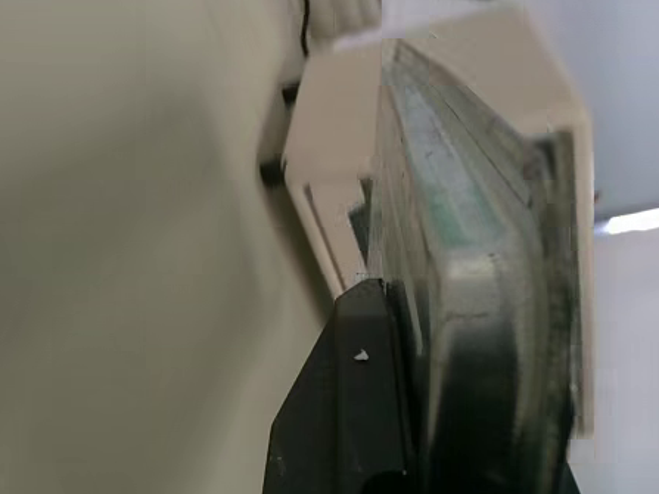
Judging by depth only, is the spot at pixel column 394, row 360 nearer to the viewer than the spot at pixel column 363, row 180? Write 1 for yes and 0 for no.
1
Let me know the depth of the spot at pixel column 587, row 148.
324 mm
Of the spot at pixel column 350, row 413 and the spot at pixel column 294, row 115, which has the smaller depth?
The spot at pixel column 350, row 413
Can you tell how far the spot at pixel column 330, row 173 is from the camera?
328 mm
